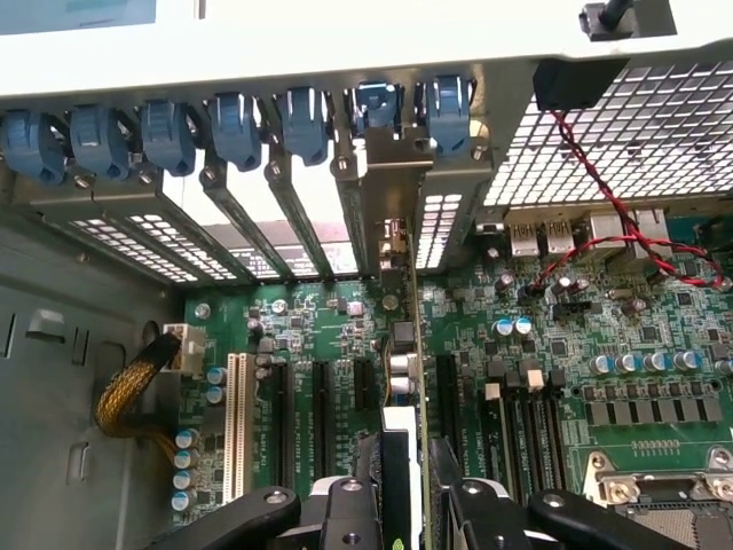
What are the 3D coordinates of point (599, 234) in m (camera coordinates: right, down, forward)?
(0.110, -0.022, 0.211)

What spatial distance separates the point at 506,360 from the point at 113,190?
0.184 meters

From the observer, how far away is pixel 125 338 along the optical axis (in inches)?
7.86

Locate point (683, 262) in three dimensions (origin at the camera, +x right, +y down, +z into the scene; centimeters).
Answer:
(16.6, -0.9, 23.3)

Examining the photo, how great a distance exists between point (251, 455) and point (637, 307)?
0.660 feet

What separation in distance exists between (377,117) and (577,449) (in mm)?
179

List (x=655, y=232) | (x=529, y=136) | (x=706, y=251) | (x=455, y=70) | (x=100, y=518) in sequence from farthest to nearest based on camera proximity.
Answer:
(x=706, y=251), (x=655, y=232), (x=100, y=518), (x=529, y=136), (x=455, y=70)

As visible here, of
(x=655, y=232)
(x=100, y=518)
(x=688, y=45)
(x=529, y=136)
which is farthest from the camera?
(x=655, y=232)

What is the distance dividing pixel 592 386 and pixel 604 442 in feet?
0.086

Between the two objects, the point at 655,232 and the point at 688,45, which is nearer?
the point at 688,45

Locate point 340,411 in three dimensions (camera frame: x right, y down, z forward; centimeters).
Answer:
(-1.2, 6.5, 22.2)

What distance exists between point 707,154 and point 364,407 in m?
0.179

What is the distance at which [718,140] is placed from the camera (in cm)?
16.2

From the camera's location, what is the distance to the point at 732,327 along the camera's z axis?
22.3 centimetres

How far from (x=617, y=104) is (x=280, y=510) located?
0.147 metres

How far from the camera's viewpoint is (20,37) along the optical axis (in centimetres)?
10.3

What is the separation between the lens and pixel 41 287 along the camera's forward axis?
0.152m

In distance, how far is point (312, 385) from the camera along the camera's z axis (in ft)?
0.742

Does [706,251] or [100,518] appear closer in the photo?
[100,518]

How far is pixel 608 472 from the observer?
0.682 feet

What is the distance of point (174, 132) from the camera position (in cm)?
12.7

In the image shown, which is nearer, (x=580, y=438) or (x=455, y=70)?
(x=455, y=70)

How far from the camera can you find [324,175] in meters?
0.140
